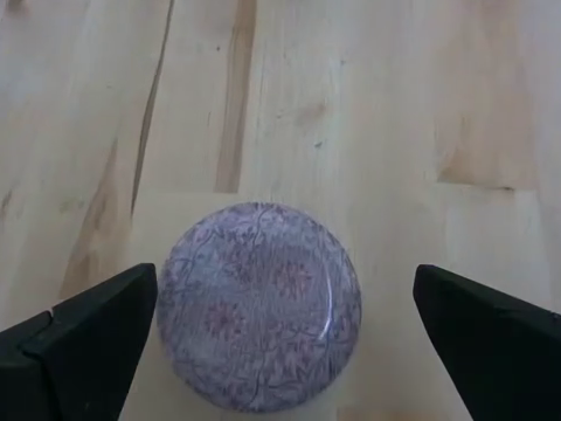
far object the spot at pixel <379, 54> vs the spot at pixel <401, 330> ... spot at pixel <379, 54>
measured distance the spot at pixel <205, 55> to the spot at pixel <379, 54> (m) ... 0.087
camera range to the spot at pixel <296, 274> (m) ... 0.113
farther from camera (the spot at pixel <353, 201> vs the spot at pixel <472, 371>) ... spot at pixel <353, 201>
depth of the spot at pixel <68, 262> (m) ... 0.148
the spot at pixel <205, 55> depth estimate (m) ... 0.185
